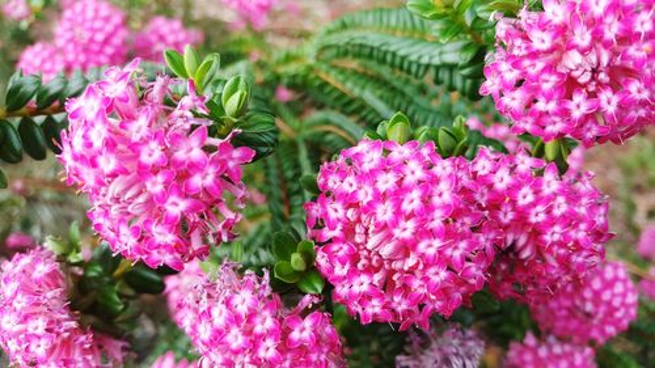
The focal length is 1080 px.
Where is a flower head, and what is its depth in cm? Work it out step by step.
Location: (151, 169)
Endpoints: (88, 88), (211, 242)
Size in the image = √((211 − 88)² + (242 − 88)²) = 197 px
True size ≈ 5.0 cm
Distance = focal length × true size ÷ size in the image = 1080 × 5.0 ÷ 197 = 27.4 cm
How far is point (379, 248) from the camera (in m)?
0.284
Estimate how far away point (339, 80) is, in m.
0.420
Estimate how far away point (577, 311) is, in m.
0.413
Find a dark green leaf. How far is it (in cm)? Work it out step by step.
Location: (144, 280)
Endpoints: (126, 274), (165, 287)
Size in the image = √((165 − 126)² + (287 − 274)²) = 41 px
True size ≈ 1.3 cm
Distance = focal length × true size ÷ size in the image = 1080 × 1.3 ÷ 41 = 34.2 cm
